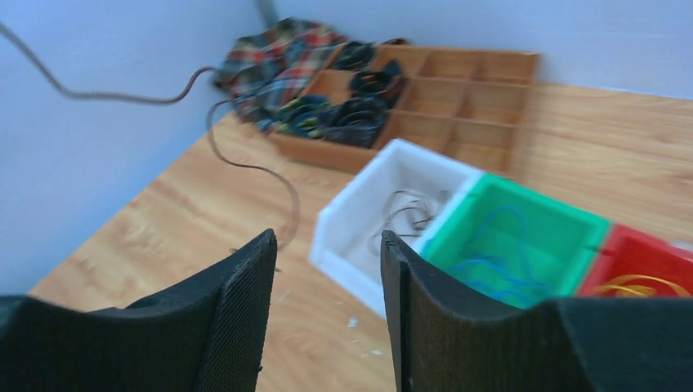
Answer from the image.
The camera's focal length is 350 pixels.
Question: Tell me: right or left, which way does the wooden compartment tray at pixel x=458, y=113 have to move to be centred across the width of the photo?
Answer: Left.

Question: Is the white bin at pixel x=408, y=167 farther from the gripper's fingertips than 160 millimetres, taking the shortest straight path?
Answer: Yep.

